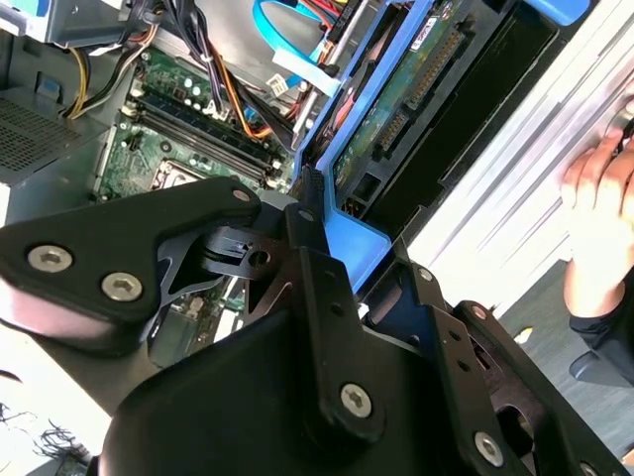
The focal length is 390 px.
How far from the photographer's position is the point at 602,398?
1.85 metres

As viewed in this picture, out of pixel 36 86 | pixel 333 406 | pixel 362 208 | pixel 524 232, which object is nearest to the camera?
pixel 333 406

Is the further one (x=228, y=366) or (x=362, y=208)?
(x=362, y=208)

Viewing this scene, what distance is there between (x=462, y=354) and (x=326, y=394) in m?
0.04

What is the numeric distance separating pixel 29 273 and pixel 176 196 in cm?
3.8

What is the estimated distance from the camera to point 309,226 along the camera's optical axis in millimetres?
111

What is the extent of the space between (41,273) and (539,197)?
48.2 centimetres

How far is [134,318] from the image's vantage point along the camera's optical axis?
63mm

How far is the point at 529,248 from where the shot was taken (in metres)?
0.47

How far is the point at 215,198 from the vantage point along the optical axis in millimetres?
101

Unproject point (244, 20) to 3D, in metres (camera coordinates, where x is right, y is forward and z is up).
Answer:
(-0.065, 0.354, 0.196)

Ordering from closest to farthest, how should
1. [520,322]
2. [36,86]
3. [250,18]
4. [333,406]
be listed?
1. [333,406]
2. [250,18]
3. [36,86]
4. [520,322]

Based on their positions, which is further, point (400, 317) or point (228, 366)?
point (400, 317)

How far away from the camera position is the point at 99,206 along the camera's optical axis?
0.262 feet

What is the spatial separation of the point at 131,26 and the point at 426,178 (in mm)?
267

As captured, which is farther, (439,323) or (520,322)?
(520,322)

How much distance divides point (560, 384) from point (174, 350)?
199.3 centimetres

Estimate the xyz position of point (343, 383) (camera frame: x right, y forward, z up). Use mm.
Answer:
(5, 66, -25)

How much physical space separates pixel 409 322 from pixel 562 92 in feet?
1.27

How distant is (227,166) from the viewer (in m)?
0.40

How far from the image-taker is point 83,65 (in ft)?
1.09

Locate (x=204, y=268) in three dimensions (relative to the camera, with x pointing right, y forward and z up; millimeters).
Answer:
(-30, 105, -9)

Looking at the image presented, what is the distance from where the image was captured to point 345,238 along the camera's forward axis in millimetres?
130
